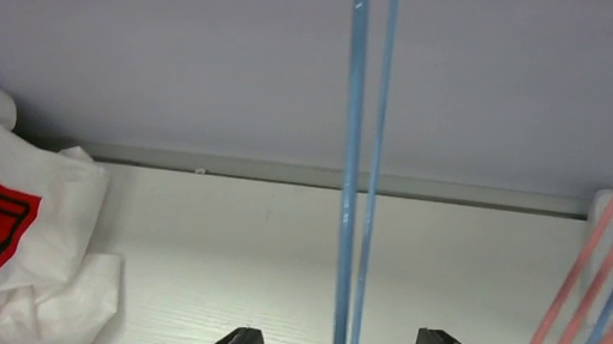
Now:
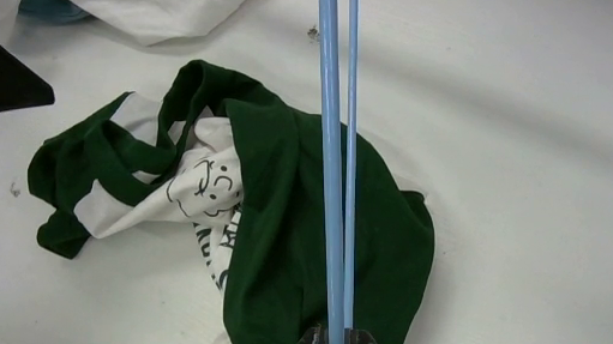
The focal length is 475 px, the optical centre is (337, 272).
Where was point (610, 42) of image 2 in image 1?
[409, 317]
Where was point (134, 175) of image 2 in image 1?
out of view
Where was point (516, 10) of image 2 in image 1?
[323, 307]
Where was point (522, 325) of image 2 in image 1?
out of view
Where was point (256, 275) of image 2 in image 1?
out of view
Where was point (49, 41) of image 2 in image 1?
out of view
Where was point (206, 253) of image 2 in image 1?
out of view
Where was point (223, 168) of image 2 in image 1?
out of view
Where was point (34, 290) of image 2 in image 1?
out of view
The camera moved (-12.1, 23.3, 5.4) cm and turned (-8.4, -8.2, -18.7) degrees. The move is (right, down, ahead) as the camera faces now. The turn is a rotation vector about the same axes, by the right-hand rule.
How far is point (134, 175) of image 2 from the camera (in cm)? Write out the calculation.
Match in image 1: out of view, so can't triangulate
Estimated depth ≈ 40.2 cm
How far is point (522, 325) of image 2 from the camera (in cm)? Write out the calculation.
Match in image 1: out of view, so can't triangulate
Estimated depth ≈ 40.3 cm
